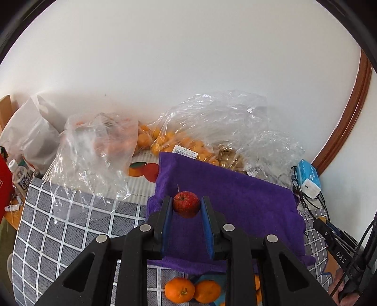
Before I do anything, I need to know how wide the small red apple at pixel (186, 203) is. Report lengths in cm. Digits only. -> 2.4
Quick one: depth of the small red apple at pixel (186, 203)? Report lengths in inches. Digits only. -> 4.6
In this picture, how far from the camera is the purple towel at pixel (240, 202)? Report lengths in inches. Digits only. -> 11.8
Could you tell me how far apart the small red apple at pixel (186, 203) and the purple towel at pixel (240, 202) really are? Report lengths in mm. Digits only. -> 223
